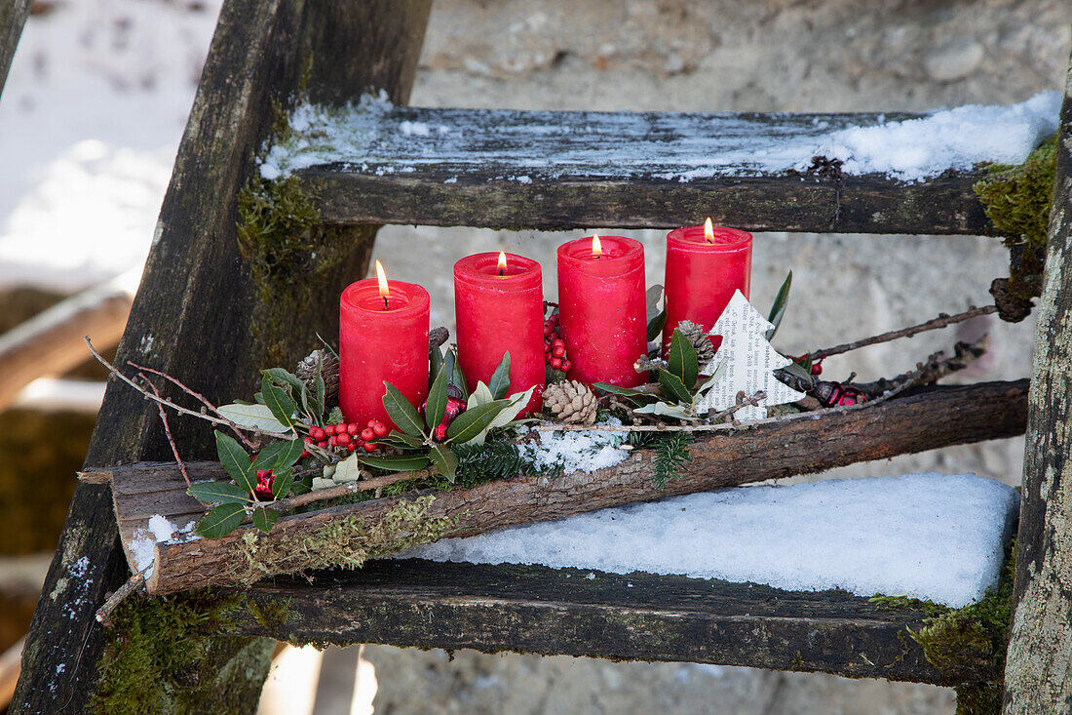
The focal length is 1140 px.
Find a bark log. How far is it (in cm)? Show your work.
Pixel: (614, 483)
Endpoints: (126, 529), (1019, 413)
Apparent size = √((1019 − 126)² + (529 − 413)²) = 901 px
Real size ≈ 61.8 cm
Depth = focal length × real size ÷ apparent size = 1140 × 61.8 ÷ 901 = 78.2 cm
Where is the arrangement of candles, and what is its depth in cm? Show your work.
Pixel: (518, 316)
Endpoints: (339, 354), (750, 264)
Apparent size = √((750 − 339)² + (354 − 264)²) = 421 px
Real size ≈ 27.8 cm
Depth = focal length × real size ÷ apparent size = 1140 × 27.8 ÷ 421 = 75.3 cm
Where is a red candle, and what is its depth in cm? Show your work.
Pixel: (382, 344)
Endpoints: (371, 417), (377, 260)
Apparent size = √((377 − 371)² + (417 − 260)²) = 157 px
Real size ≈ 10.0 cm
Depth = focal length × real size ÷ apparent size = 1140 × 10.0 ÷ 157 = 72.6 cm
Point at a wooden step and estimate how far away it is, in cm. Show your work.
Pixel: (598, 618)
Endpoints: (249, 597), (995, 672)
Apparent size = √((995 − 249)² + (672 − 597)²) = 750 px
Real size ≈ 46.5 cm
Depth = focal length × real size ÷ apparent size = 1140 × 46.5 ÷ 750 = 70.7 cm
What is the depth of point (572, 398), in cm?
74.8
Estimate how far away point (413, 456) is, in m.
0.72
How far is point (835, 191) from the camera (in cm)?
77.7
